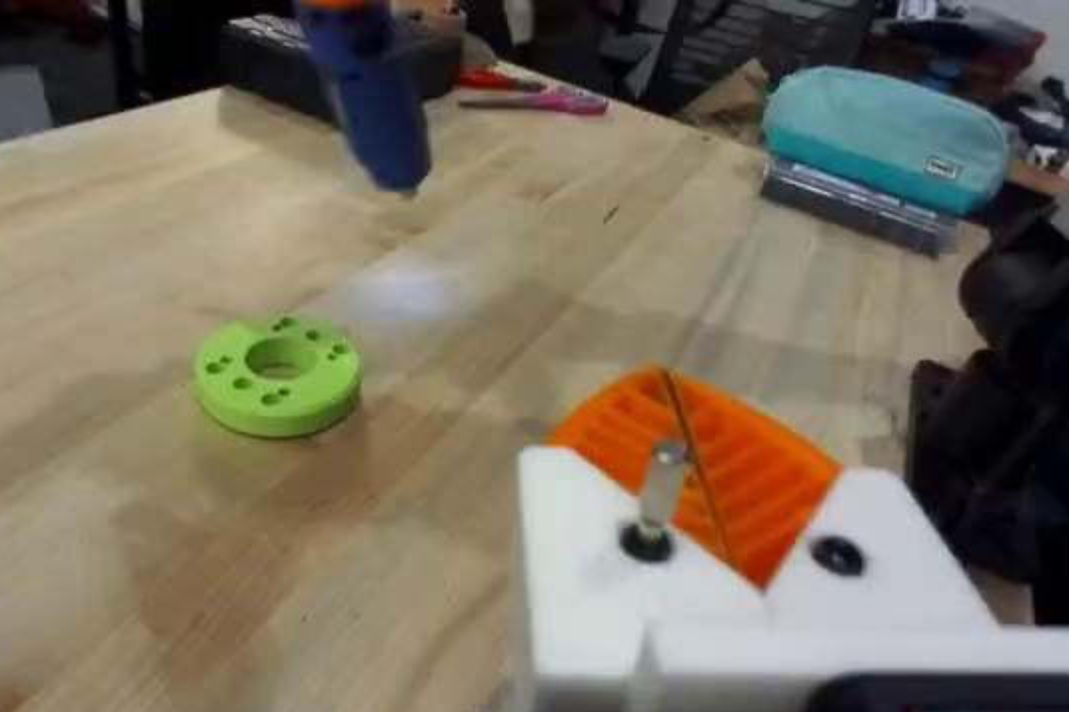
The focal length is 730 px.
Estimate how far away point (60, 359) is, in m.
0.399
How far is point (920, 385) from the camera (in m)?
0.508
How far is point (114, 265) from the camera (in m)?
0.477
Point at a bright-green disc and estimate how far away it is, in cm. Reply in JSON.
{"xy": [276, 369], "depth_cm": 42.0}
